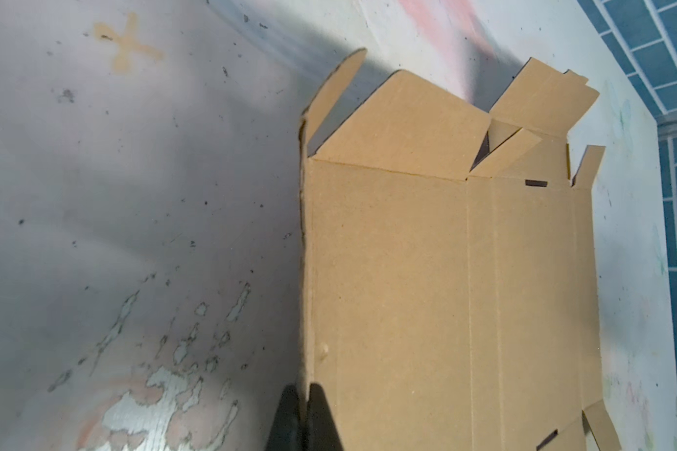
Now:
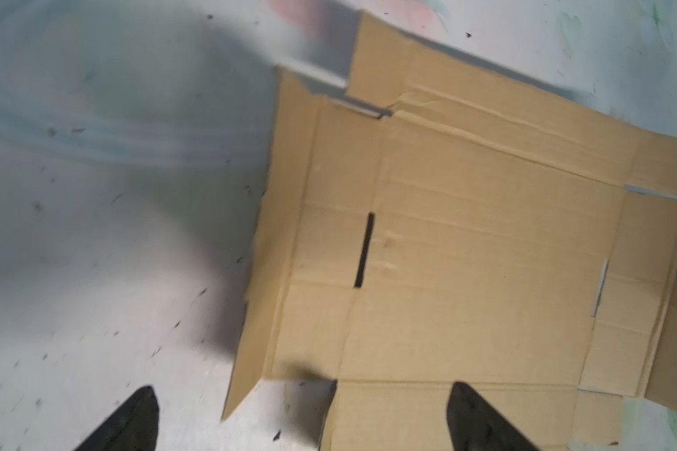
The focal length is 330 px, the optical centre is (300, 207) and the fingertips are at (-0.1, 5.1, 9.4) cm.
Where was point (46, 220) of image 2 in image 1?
[229, 86]
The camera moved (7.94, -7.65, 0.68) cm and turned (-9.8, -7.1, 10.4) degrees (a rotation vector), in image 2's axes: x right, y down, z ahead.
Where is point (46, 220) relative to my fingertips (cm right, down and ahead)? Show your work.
Match in image 1: (229, 86)
Lens distortion: small
With the camera's turn undone = (229, 86) rotated by (9.8, 7.1, -10.4) degrees = (240, 34)
Shift in x = 240 - 46 = 194 px
Pixels from centre = 240 - 300 = -60 px
Depth = (focal length · move right - pixels from centre · move ahead) / shift = (330 · 7.94 - (-60) · 0.68) / 194 = (2620.2 - (-40.8)) / 194 = 2661 / 194 = 13.7 cm
Right of the camera = (x - centre x) · depth / focal length = (46 - 300) · 13.7 / 330 = -10.5 cm
Down from the camera = (y - centre y) · depth / focal length = (220 - 207) · 13.7 / 330 = 0.5 cm
From the fingertips = (right, down, depth) - fingertips = (-10.5, 0.5, 13.7) - (-0.1, 5.1, 9.4) = (-10.4, -4.6, 4.3) cm
Between the fingers? no
